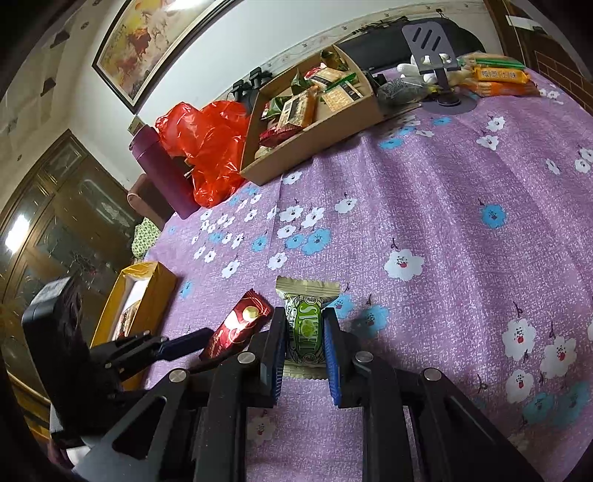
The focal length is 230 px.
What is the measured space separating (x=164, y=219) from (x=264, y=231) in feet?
4.337

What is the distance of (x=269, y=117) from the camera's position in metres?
0.366

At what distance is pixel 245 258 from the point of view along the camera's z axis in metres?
0.239

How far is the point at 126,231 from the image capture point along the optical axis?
253.6 centimetres

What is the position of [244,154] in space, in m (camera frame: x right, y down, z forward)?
(-0.088, -0.153, 0.316)

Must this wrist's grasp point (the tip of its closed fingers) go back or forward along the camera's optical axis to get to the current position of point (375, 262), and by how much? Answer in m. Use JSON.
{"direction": "forward", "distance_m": 0.021}

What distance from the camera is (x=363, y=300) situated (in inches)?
5.56

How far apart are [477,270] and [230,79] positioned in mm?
1920

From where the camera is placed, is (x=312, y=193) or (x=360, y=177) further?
(x=312, y=193)

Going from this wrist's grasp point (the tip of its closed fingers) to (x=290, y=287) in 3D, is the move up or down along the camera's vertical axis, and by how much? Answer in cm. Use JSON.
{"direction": "up", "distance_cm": 1.9}

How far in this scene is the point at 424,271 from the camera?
4.96 inches

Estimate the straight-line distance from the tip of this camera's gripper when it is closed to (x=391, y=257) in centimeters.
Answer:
6.9

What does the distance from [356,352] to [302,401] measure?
7.0cm

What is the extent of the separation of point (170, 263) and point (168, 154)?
0.759 feet

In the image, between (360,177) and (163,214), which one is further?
(163,214)

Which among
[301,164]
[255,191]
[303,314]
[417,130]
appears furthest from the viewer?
[255,191]

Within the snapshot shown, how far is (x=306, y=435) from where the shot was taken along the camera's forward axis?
4.13 inches

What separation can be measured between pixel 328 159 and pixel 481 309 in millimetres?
224

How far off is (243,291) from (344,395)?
165 mm

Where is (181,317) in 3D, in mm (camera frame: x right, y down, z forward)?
(-149, 77, 246)

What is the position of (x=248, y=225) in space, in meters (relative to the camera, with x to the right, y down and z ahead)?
(-0.066, -0.036, 0.274)

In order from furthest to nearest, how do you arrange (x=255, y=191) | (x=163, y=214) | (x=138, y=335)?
1. (x=163, y=214)
2. (x=255, y=191)
3. (x=138, y=335)

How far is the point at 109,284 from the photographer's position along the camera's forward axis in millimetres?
2217

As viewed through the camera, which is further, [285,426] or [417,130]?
[417,130]

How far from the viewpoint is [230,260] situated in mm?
254

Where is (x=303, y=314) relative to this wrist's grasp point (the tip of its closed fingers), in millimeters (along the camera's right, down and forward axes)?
(0, -8, -23)

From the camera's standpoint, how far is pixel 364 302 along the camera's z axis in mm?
140
